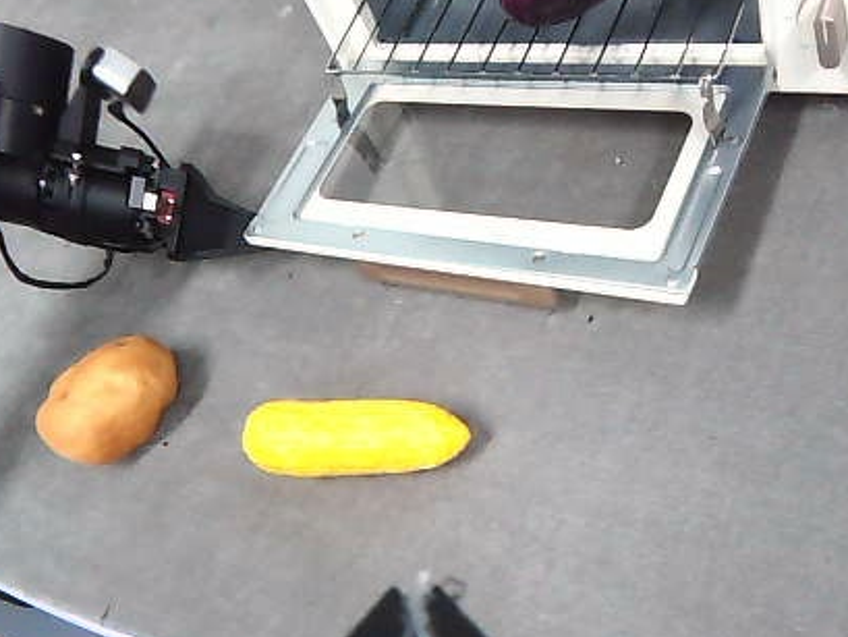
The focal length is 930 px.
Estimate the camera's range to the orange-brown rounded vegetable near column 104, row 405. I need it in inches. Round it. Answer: 22 inches
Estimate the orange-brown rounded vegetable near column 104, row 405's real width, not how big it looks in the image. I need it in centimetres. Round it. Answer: 6 centimetres
